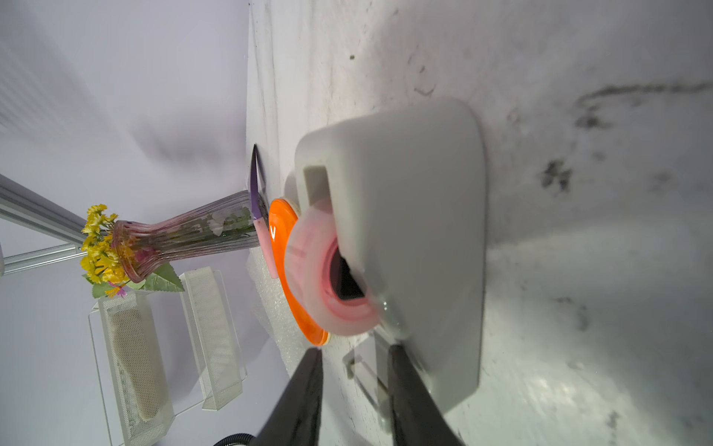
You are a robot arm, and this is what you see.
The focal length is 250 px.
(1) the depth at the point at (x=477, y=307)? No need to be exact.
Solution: about 10 cm
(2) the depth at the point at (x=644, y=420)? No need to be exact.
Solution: about 6 cm
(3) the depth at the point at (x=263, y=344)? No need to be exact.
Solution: about 80 cm
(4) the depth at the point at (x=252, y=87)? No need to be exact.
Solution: about 36 cm
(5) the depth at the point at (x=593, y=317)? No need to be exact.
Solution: about 7 cm
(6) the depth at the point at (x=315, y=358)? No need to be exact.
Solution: about 9 cm
